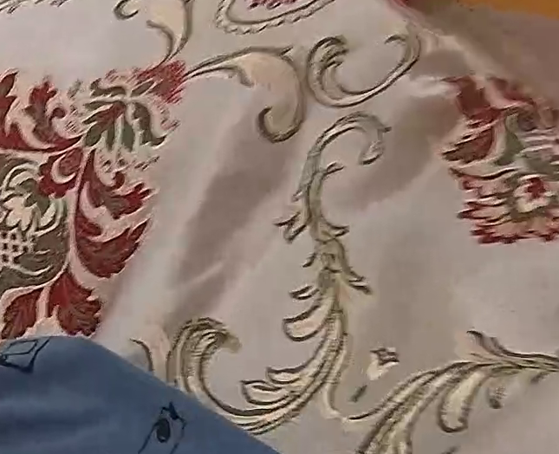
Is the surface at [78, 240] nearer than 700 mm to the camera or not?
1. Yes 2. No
1
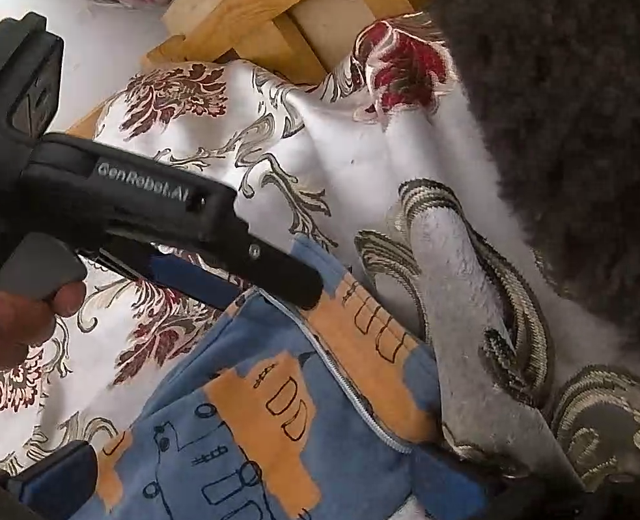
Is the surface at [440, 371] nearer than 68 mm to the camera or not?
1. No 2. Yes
1
